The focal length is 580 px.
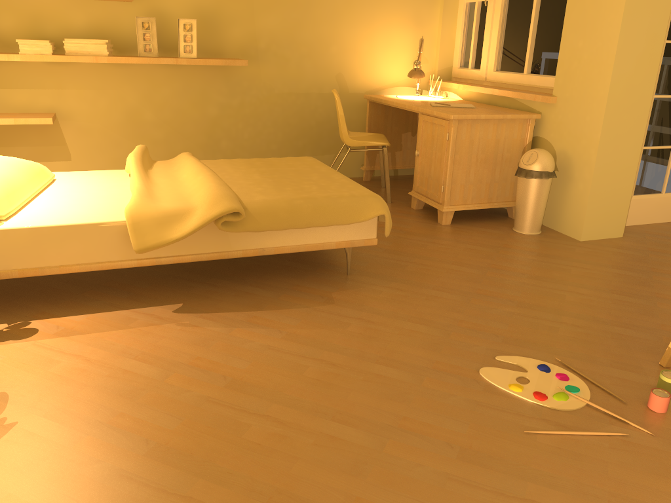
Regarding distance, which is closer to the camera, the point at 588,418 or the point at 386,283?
the point at 588,418

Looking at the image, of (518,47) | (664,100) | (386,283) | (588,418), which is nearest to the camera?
(588,418)

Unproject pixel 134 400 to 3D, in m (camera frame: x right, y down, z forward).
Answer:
(-0.65, 0.48, 1.88)

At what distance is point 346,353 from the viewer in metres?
2.22

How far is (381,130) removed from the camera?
4.90 metres

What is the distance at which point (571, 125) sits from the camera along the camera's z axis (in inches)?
143

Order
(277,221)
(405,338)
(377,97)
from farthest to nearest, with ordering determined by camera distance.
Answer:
1. (377,97)
2. (277,221)
3. (405,338)

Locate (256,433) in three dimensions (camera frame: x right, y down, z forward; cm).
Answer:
(-24, 55, 174)

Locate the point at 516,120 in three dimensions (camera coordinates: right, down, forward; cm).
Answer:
(119, -86, 381)

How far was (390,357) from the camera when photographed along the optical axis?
2.19m

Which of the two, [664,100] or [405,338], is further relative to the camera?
[664,100]

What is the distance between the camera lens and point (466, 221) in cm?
396

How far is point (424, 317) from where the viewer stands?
2.53m

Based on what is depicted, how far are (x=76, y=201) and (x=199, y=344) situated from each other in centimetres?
99

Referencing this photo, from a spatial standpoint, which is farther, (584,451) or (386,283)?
(386,283)

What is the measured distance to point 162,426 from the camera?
176cm

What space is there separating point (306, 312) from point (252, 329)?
0.89ft

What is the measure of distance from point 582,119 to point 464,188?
2.67 ft

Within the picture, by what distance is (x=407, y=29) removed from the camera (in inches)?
192

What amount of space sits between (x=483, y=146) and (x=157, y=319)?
2.39m

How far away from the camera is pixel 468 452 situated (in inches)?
66.7

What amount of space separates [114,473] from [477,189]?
2964mm

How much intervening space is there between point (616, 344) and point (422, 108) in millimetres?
2136
